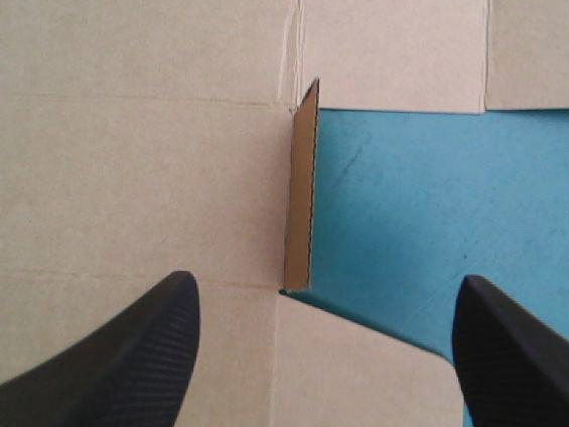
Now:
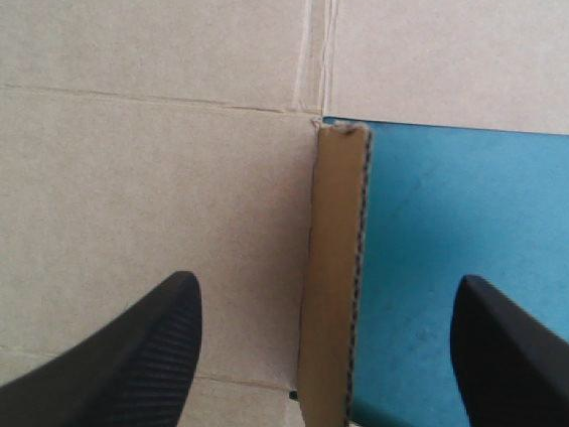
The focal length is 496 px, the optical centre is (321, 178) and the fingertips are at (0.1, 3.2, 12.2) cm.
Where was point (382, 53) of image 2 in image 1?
[333, 65]
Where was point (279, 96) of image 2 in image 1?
[267, 94]
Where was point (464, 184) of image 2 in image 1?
[389, 147]
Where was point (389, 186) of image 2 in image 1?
[342, 151]
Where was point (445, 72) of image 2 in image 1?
[373, 75]
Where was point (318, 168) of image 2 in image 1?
[294, 139]
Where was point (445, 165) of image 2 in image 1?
[377, 136]
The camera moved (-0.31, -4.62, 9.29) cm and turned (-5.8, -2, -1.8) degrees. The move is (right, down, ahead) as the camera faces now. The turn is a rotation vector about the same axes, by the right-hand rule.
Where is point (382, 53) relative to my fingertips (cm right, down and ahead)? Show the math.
Match in image 1: (333, 65)
Lens distortion: small
Without the rotation = (333, 65) rotated by (5.8, 2, 1.8) degrees = (355, 11)
Disparity in y = 11 - 53 = -42 px
Pixels from centre = 11 - 178 = -167 px
Depth = (focal length · move down - pixels from centre · move ahead) / disparity = (496 · (-4.62) - (-167) · 9.29) / (-42) = (-2291.52 - (-1551.43)) / (-42) = -740.09 / (-42) = 17.6 cm
Right of the camera = (x - centre x) · depth / focal length = (382 - 321) · 17.6 / 496 = 2.2 cm
Down from the camera = (y - centre y) · depth / focal length = (53 - 178) · 17.6 / 496 = -4.4 cm
From the fingertips = (right, down, depth) - fingertips = (2.2, -4.4, 17.6) - (0.1, 3.2, 12.2) = (2.1, -7.6, 5.4) cm
Between the fingers? no
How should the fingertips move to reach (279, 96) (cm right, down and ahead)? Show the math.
Match in image 1: (267, 94)
Lens distortion: small
Without the rotation = (267, 94) rotated by (5.8, 2, 1.8) degrees = (287, 40)
Disparity in y = 40 - 96 = -56 px
Pixels from centre = 40 - 178 = -138 px
Depth = (focal length · move down - pixels from centre · move ahead) / disparity = (496 · (-4.62) - (-138) · 9.29) / (-56) = (-2291.52 - (-1282.02)) / (-56) = -1009.5 / (-56) = 18.0 cm
Right of the camera = (x - centre x) · depth / focal length = (279 - 321) · 18.0 / 496 = -1.5 cm
Down from the camera = (y - centre y) · depth / focal length = (96 - 178) · 18.0 / 496 = -3.0 cm
From the fingertips = (right, down, depth) - fingertips = (-1.5, -3.0, 18.0) - (0.1, 3.2, 12.2) = (-1.6, -6.2, 5.8) cm
Between the fingers? no
